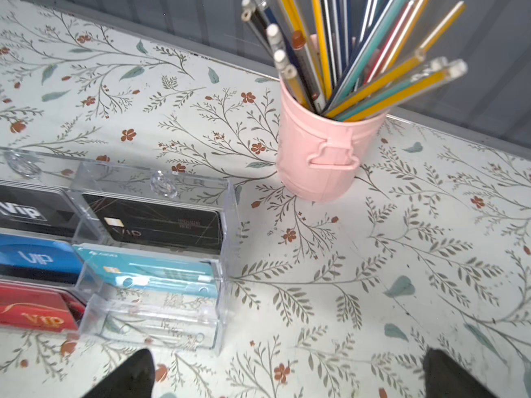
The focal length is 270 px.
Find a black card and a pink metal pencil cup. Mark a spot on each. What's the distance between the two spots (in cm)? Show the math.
Black card: pixel (139, 222), depth ≈ 18.9 cm
Pink metal pencil cup: pixel (323, 146), depth ≈ 21.1 cm
Offset in the image plane ≈ 14.0 cm
Depth offset = 21.1 - 18.9 = 2.2 cm
Total distance = sqrt(offset in the image plane^2 + depth offset^2) = sqrt(14.0^2 + 2.2^2) = 14.2 cm
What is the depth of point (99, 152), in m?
0.298
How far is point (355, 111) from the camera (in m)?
0.201
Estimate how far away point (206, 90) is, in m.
0.349
